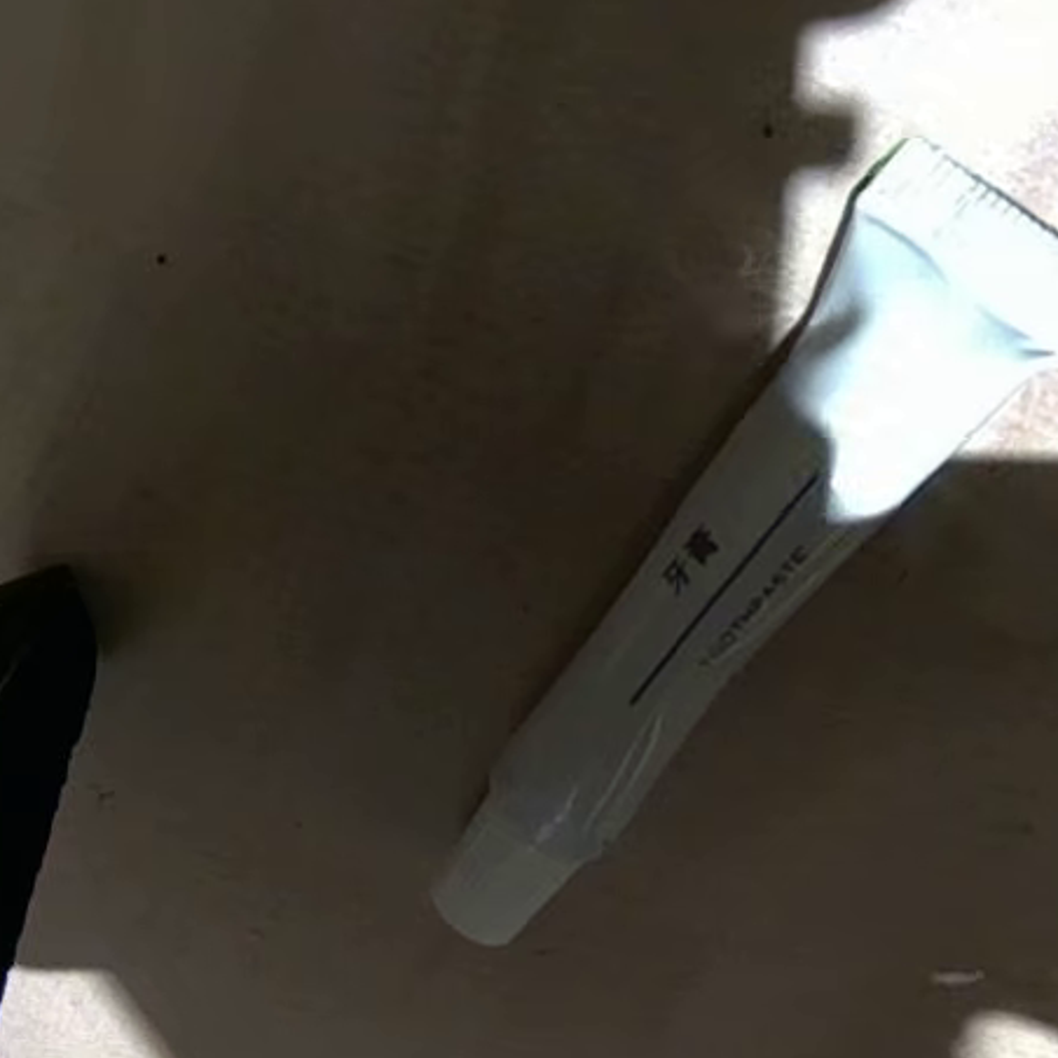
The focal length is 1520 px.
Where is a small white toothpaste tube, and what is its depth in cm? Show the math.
Pixel: (759, 541)
Edge pixels: (495, 765), (1022, 207)
Span in the image = sqrt((1022 - 495)**2 + (765 - 207)**2) = 768 px
Real span ~ 5.9 cm
Distance = focal length * real span / span in the image = 1520 * 5.9 / 768 = 11.7 cm
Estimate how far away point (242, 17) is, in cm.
9.7
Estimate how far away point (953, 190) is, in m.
0.10
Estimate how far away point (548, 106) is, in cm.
10.0
